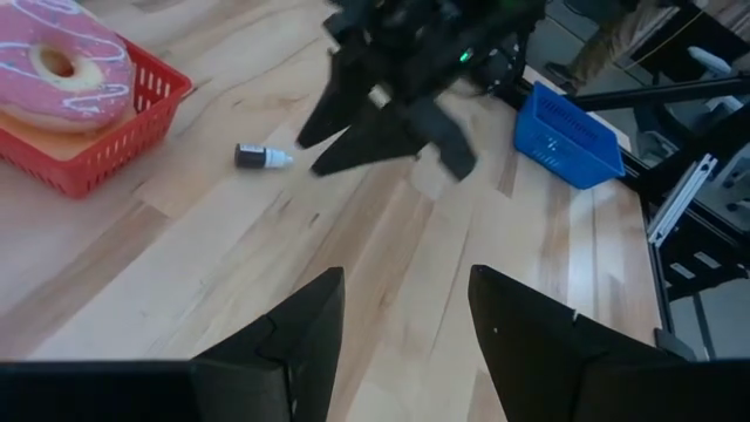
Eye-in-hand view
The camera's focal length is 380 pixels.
claw tip to the small bottle distance (centimetres)	25.2
fingertip-to-pink-iced donut distance (centimetres)	26.4
end effector lateral offset to the small red basket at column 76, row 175 (centimetres; count right as positive)	-19.7
the small red basket offset from the jaw tips along pointing direction (centimetres)	13.0
